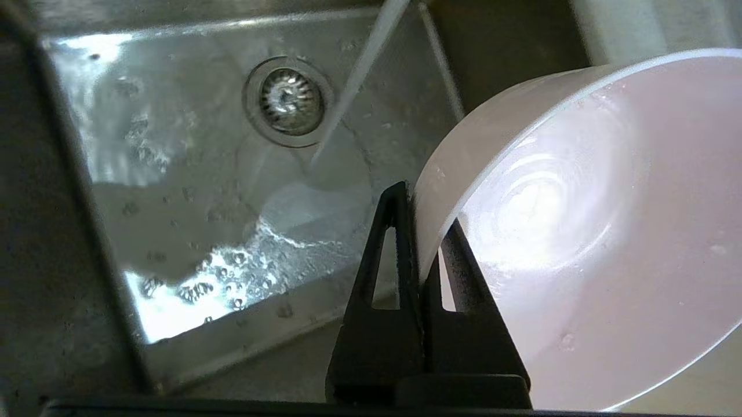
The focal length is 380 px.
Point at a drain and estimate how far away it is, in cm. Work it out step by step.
Pixel: (287, 93)
Edges: (244, 87), (323, 113)
Span in the image = √((323 - 244)² + (113 - 87)²) = 83 px
Actual span ≈ 10.0 cm
Depth = focal length × actual span / span in the image = 380 × 10.0 / 83 = 45.8 cm
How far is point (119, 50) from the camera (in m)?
0.41
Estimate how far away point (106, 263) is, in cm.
37.6
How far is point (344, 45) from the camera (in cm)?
50.6
